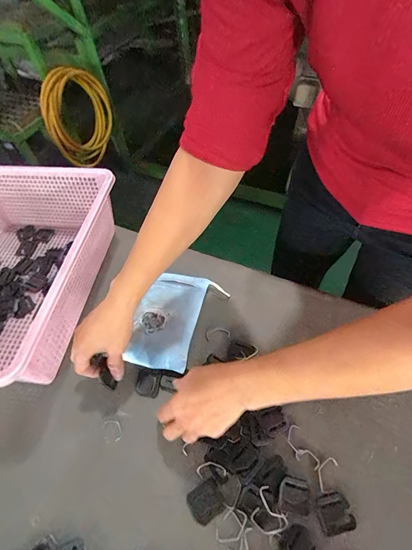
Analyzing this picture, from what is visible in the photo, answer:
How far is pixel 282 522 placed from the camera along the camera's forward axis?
0.327m

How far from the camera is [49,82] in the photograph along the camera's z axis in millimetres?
1220

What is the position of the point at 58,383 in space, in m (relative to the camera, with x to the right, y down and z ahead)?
(-0.218, 0.161, 0.434)

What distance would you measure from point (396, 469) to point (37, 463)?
448mm

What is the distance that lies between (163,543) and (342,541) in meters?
0.195

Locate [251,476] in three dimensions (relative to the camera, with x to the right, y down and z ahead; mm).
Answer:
(55, 241, 350)

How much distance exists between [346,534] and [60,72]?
67.07 inches

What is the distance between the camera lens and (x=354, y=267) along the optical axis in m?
0.558

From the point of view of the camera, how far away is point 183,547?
0.324 m

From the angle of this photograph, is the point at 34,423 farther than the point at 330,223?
No

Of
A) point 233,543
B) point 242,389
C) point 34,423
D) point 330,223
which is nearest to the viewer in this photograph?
point 242,389

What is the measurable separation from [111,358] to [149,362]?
0.206ft

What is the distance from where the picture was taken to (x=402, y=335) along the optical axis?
231 mm

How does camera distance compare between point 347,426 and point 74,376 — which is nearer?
point 347,426

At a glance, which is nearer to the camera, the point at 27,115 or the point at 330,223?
the point at 330,223

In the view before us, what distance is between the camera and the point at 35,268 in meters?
0.561

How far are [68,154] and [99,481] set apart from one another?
139.5cm

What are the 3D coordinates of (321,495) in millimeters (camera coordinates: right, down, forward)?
(134, 254, 338)

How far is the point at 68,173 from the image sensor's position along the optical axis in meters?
0.540

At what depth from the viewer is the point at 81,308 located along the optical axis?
49.9cm

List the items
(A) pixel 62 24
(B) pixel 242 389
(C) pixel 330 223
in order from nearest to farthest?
1. (B) pixel 242 389
2. (C) pixel 330 223
3. (A) pixel 62 24

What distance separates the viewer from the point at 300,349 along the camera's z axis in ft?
0.923

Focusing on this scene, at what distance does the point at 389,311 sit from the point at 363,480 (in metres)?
0.230
